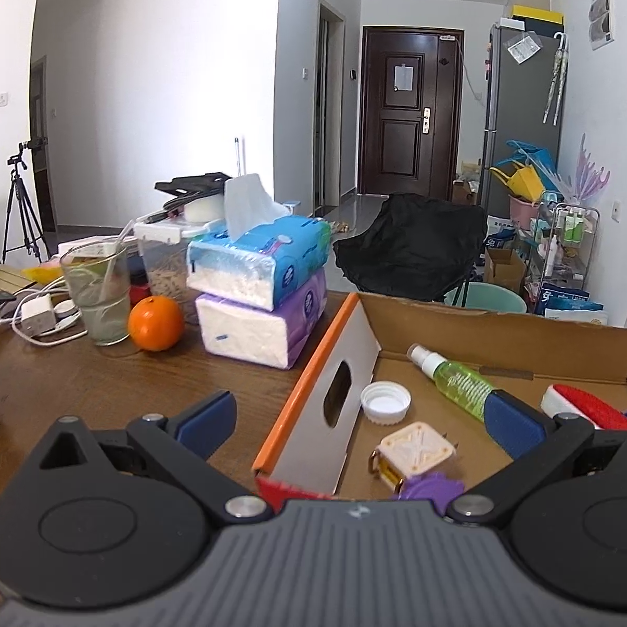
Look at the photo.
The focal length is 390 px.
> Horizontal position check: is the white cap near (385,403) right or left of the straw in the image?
right
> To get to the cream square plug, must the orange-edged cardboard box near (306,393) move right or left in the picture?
right
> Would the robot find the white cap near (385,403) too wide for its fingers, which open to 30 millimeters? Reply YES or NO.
YES
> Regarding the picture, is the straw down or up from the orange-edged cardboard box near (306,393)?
up
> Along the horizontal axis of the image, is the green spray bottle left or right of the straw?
right
